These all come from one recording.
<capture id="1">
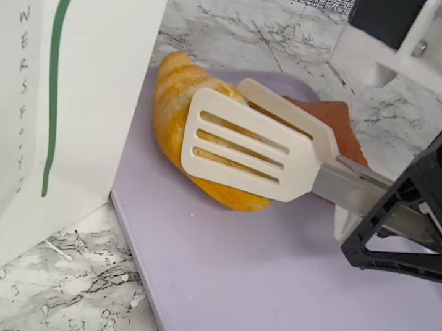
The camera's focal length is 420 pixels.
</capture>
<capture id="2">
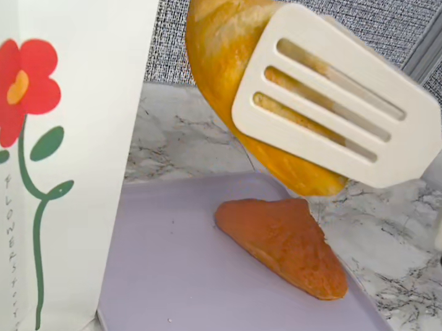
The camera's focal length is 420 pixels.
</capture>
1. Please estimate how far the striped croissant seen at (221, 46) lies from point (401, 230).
45.7 centimeters
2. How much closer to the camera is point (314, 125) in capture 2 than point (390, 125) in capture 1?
34.2 centimeters
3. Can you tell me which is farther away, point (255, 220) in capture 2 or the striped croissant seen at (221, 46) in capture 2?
point (255, 220) in capture 2
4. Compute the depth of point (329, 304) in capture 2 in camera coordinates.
41.2 centimeters
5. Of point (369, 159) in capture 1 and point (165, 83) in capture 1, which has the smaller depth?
point (165, 83) in capture 1
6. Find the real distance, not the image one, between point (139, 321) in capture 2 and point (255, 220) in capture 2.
14.9 centimeters
